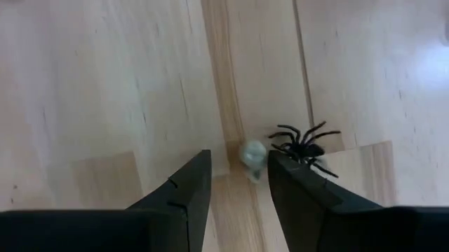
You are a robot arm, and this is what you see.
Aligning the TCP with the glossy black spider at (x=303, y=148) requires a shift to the right.
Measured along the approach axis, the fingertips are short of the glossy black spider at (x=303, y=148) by 0.6 cm.
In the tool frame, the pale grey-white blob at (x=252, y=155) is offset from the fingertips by 0.4 cm to the right, 0.2 cm up and 0.4 cm forward.
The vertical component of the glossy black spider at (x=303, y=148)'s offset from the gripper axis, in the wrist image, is 0.4 cm up.
